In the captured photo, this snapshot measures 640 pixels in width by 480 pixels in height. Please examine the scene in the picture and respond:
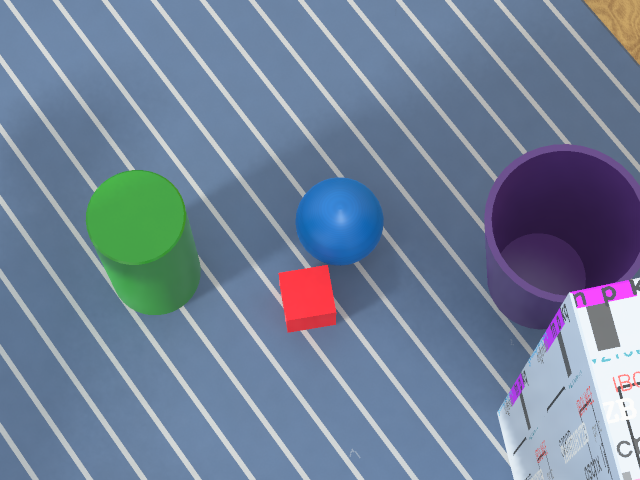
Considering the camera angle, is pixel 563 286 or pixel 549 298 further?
pixel 563 286

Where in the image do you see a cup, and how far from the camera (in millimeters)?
(559, 230), 683 millimeters

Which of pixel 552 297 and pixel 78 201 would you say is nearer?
pixel 552 297

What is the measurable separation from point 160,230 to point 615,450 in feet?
0.740

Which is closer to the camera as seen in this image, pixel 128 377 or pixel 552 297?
pixel 552 297

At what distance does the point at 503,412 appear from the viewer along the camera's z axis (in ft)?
2.133

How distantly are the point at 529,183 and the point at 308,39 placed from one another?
14.7 centimetres

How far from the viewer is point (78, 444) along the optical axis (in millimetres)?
664

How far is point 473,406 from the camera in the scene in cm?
67.0

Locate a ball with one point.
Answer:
[339, 221]

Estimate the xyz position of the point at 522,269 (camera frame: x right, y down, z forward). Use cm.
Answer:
(9.3, 1.4, 68.5)

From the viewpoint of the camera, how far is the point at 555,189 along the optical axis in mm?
649

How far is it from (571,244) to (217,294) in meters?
0.164

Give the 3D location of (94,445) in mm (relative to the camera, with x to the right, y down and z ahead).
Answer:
(-100, 91, 664)

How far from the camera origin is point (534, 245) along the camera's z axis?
2.258ft

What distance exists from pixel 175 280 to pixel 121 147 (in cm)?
9.4

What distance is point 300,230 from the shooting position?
2.186 ft

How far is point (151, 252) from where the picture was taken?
605mm

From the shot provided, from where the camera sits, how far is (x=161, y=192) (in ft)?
2.010
